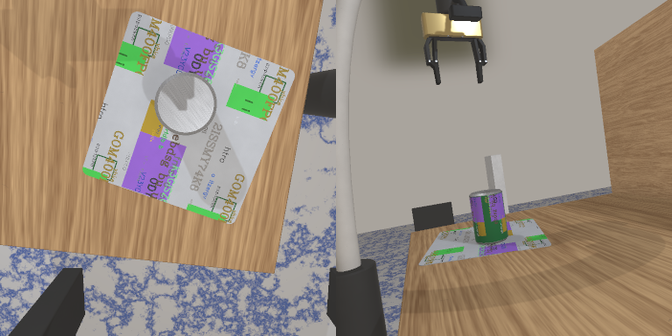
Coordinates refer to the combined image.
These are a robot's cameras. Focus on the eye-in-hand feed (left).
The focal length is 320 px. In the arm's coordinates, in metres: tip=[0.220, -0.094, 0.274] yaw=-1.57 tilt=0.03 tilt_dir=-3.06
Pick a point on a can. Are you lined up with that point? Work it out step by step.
Can: at (186, 104)
Where the gripper would land: (185, 146)
Offset right in the picture ~ -0.002 m
Offset up in the picture ~ 0.067 m
Picture right, in the arm's axes = (cos(yaw), sin(yaw)) = (cos(-1.57), sin(-1.57)) = (0.001, -1.000)
Picture up, in the arm's axes = (-sin(yaw), cos(yaw)) = (1.000, 0.001)
Move = offset right * picture right + offset up * picture up = -0.002 * (0.001, -1.000) + 0.067 * (1.000, 0.001) = (0.067, 0.002) m
Goal = tip + move = (0.220, -0.094) + (0.067, 0.002) = (0.287, -0.092) m
Distance to move = sqrt(0.067**2 + 0.002**2) = 0.067 m
Lined up (within 0.02 m)? 0.067 >= 0.02, so no
